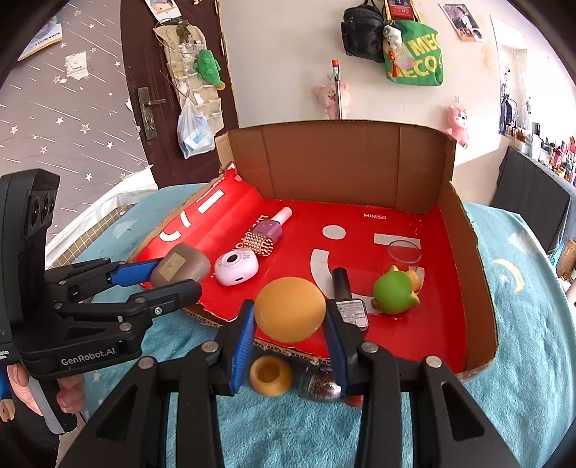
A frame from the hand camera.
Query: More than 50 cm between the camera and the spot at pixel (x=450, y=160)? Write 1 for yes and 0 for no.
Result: 0
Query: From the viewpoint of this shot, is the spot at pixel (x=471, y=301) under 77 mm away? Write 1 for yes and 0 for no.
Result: 0
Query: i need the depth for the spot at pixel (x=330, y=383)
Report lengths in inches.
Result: 5.3 in
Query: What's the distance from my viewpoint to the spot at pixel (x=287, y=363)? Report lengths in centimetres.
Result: 16.4 cm
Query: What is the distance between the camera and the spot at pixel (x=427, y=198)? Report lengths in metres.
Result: 0.280 m
